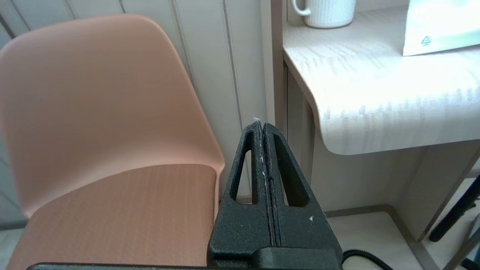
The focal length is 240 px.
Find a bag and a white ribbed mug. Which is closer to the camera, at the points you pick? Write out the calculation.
Bag: at (442, 28), depth ≈ 28.8 cm
White ribbed mug: at (327, 13), depth ≈ 40.8 cm
Comparison: 28.8 < 40.8
Closer to the camera: bag
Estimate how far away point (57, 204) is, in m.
0.560
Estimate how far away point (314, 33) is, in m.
0.406
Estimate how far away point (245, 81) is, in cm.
65.9
